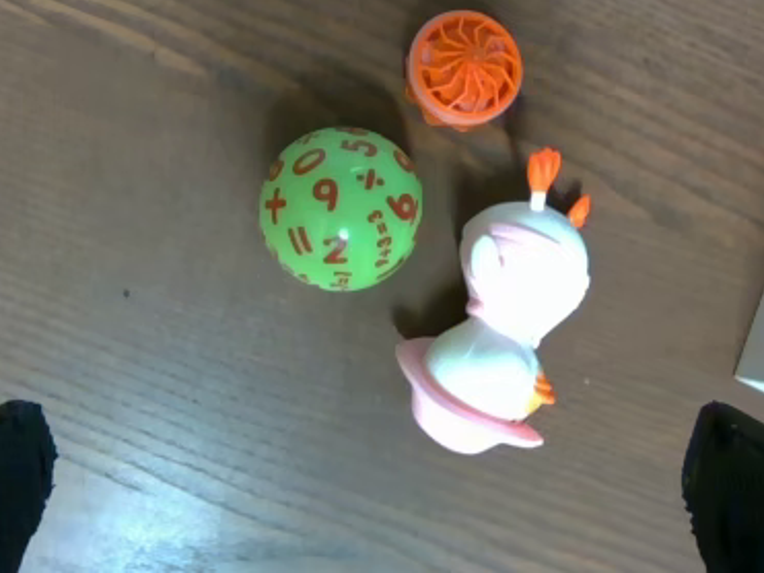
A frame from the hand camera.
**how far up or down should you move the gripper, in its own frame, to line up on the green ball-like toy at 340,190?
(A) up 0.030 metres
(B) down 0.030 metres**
B

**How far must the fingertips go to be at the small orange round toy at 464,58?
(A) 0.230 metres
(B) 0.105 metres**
A

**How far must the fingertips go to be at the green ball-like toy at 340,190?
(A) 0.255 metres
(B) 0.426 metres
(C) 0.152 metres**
C

